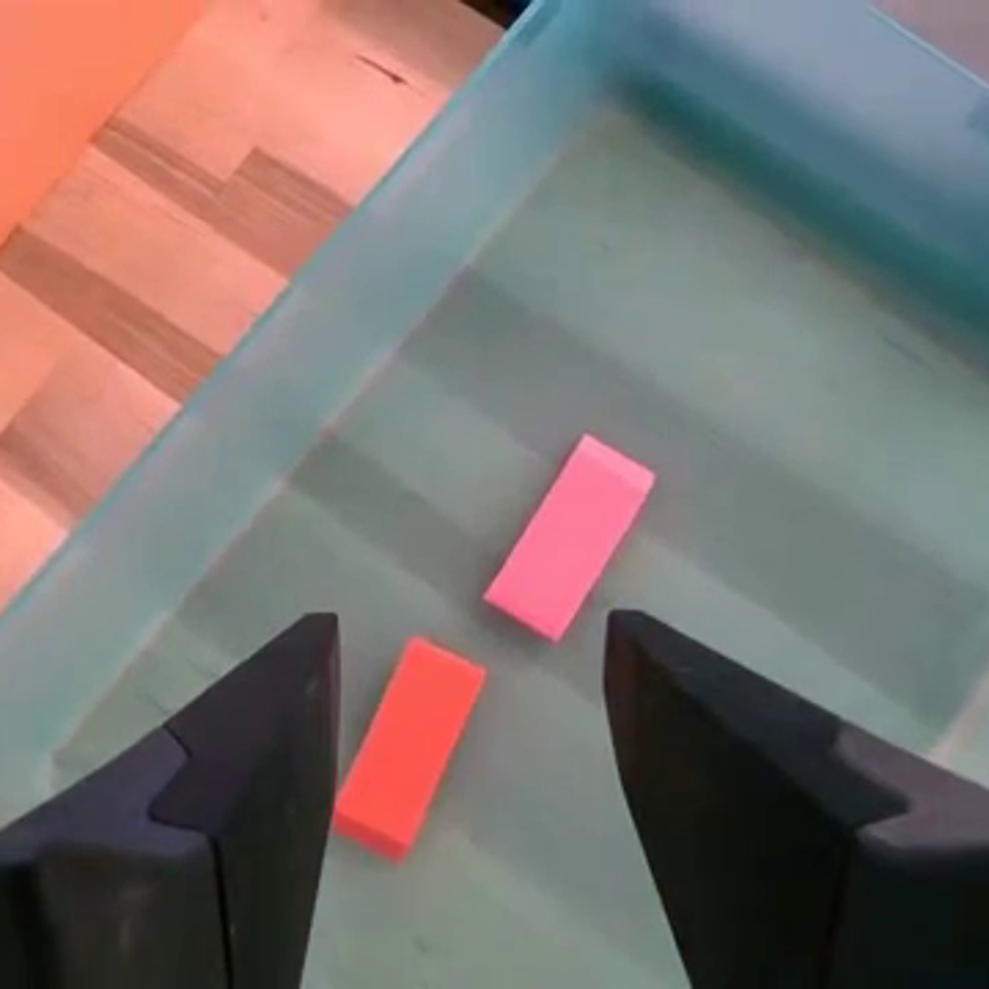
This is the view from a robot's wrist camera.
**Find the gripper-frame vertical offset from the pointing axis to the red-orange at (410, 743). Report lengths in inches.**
2.9 inches down

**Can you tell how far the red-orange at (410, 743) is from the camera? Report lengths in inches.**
8.3 inches

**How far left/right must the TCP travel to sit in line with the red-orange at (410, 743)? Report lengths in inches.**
0.3 inches left

